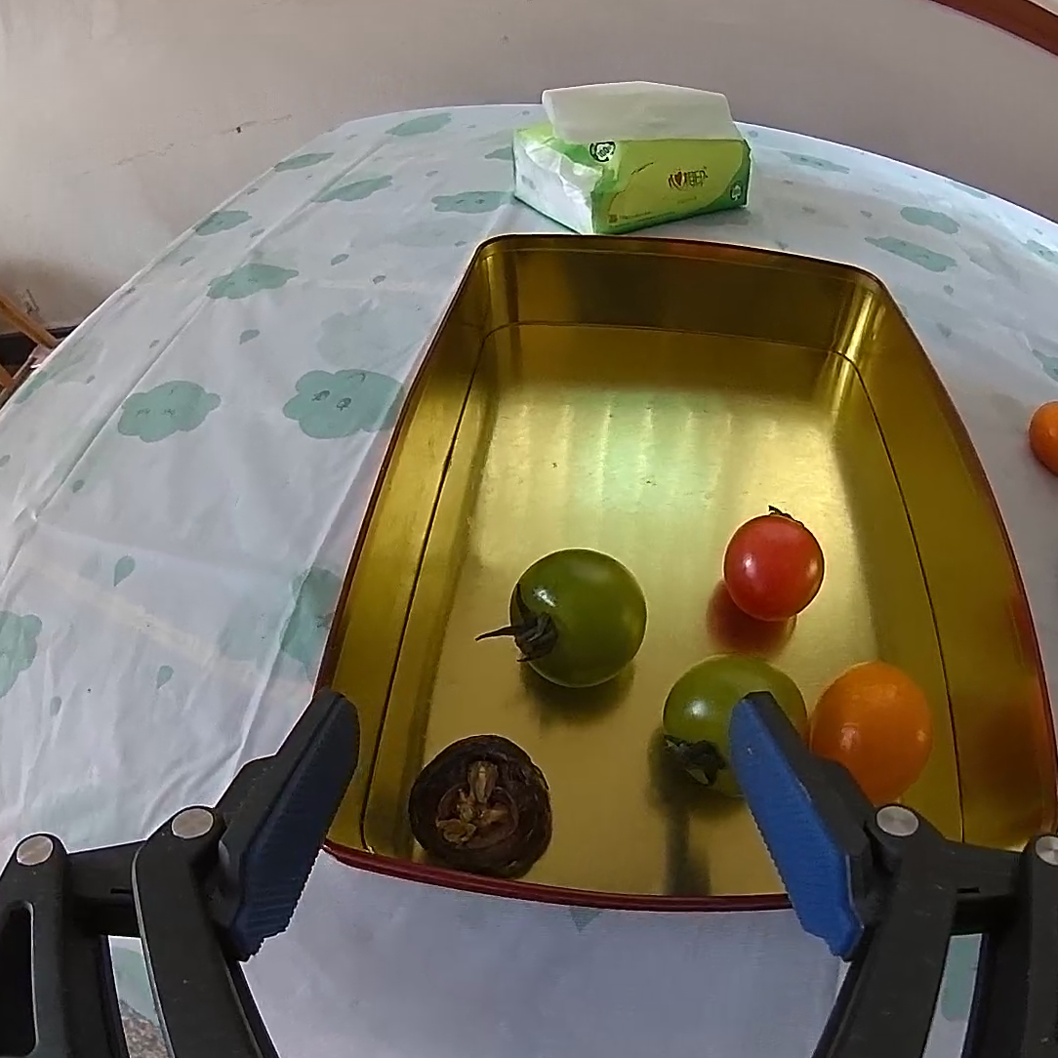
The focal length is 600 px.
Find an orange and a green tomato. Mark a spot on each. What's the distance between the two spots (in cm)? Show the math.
Orange: pixel (874, 738), depth ≈ 12.7 cm
Green tomato: pixel (576, 614), depth ≈ 14.9 cm
Difference in the image plane ≈ 8.0 cm
Depth difference = 14.9 - 12.7 = 2.2 cm
Total distance = √(difference in the image plane² + depth difference²) = √(8.0² + 2.2²) = 8.3 cm
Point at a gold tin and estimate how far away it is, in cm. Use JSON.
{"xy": [391, 503], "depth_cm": 16.1}
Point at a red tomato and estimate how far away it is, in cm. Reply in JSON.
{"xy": [772, 561], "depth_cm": 16.2}
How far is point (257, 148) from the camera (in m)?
0.83
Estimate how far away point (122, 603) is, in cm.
19.2
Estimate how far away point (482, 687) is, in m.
0.17
